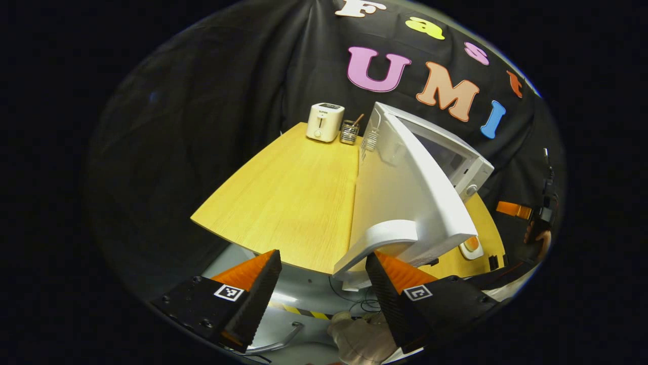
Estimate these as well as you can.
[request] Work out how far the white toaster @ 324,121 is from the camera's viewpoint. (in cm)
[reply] Seen from the camera, the white toaster @ 324,121 lies at a depth of 58 centimetres.
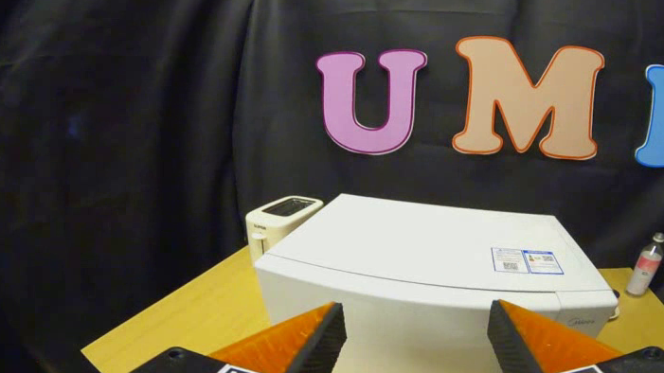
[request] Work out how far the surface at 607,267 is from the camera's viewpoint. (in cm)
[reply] Seen from the camera, the surface at 607,267 lies at a depth of 52 centimetres.
